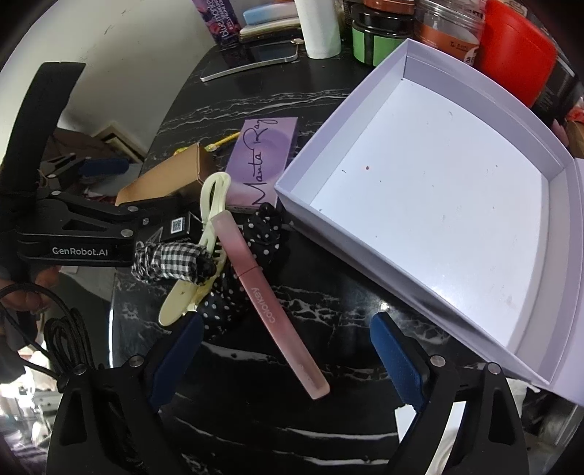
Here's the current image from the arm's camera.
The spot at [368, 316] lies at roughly 13.3 centimetres from the camera.
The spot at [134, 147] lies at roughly 61.3 centimetres from the camera.
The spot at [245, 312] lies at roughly 14.7 centimetres from the camera.
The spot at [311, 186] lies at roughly 14.0 centimetres from the camera.
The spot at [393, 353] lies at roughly 8.1 centimetres from the camera.
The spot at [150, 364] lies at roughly 6.2 centimetres from the camera.
